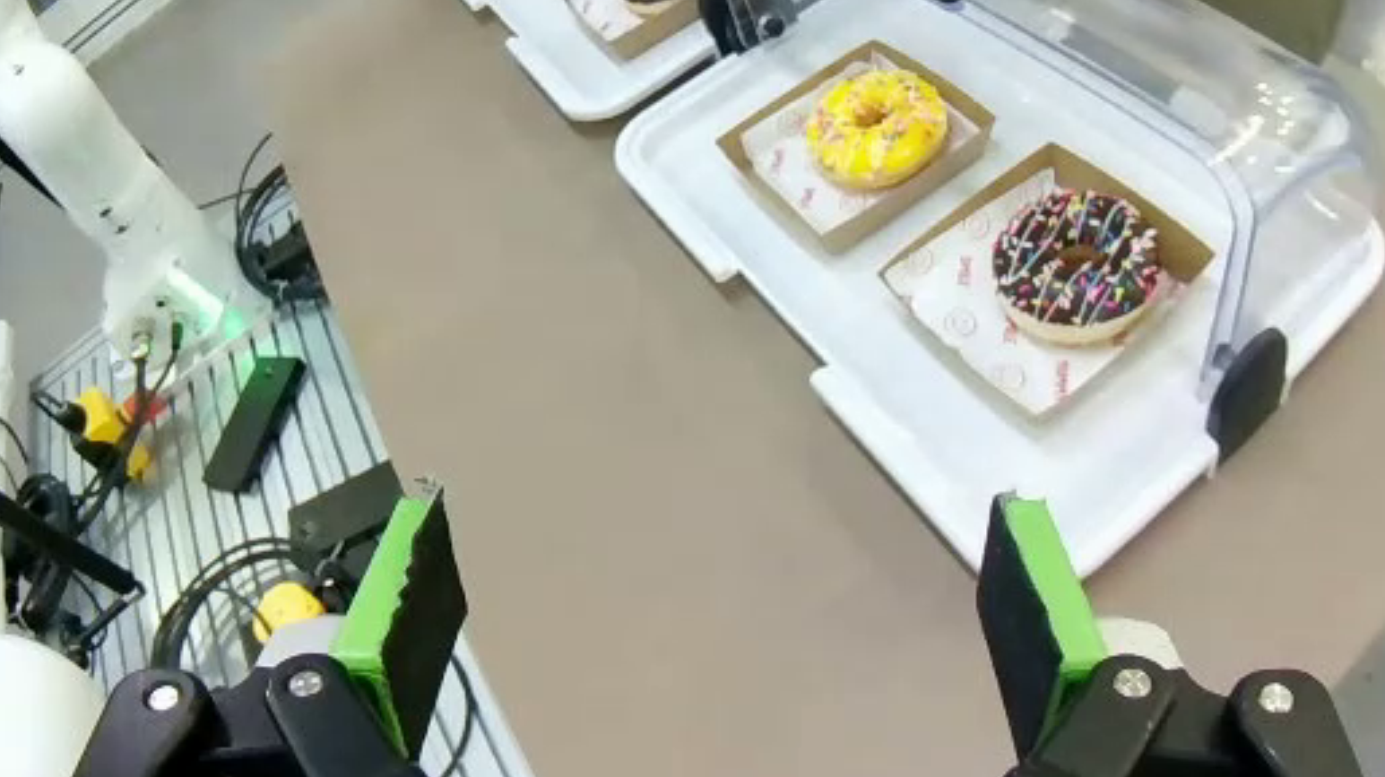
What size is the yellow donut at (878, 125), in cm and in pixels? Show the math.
Actual size: about 9.0 cm
Opposite edges: (816, 159), (938, 98)
Size in the image = sqrt((938 - 816)^2 + (159 - 98)^2) = 136 px
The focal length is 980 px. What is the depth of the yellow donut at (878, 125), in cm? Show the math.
Depth = focal length * actual size / size in the image = 980 * 9.0 / 136 = 64.9 cm
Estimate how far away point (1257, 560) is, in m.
0.392
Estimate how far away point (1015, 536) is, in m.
0.119
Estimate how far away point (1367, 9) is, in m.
1.673
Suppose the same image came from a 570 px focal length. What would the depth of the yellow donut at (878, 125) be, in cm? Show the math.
Depth = focal length * actual size / size in the image = 570 * 9.0 / 136 = 37.7 cm
